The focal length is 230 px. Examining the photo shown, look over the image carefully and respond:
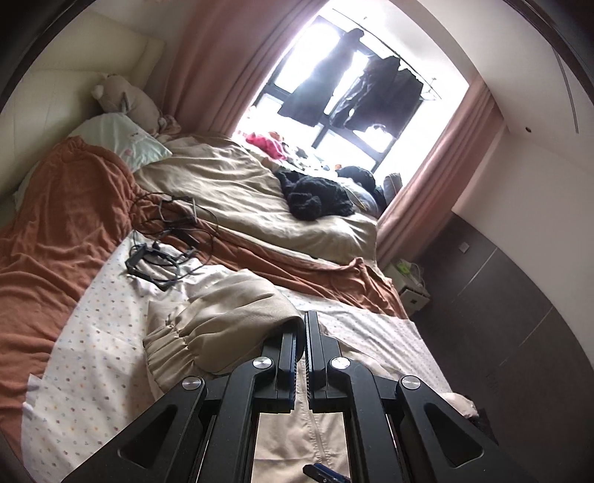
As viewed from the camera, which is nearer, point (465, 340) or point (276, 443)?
point (276, 443)

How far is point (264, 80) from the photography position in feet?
3.272

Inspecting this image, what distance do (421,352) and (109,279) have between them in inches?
45.79

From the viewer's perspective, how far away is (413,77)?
132.4 centimetres

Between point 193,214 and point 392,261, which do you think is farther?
point 392,261

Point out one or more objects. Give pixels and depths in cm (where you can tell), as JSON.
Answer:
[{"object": "black garment", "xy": [315, 192], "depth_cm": 120.3}, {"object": "charger", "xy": [159, 257], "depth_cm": 52.0}, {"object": "rust blanket", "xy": [63, 222]}, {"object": "dotted sheet", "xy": [96, 334]}, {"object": "beige duvet", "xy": [229, 185], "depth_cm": 98.1}, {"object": "plush toy", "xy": [122, 100]}]

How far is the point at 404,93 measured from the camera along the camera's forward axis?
1.377m

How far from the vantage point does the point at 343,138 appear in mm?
2185

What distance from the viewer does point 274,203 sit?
1.119 meters

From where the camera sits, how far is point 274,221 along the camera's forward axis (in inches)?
36.55

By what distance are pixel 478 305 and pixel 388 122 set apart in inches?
65.00

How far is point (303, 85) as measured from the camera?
1.338 metres

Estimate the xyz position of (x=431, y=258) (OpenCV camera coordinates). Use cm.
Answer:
(124.4, 0.0, 187.4)

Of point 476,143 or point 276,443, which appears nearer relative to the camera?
point 276,443

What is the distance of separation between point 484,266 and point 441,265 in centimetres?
43.3

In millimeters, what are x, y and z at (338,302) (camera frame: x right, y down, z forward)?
(148, 166, 825)

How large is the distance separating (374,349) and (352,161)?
2172 mm

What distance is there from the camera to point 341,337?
69.6 centimetres
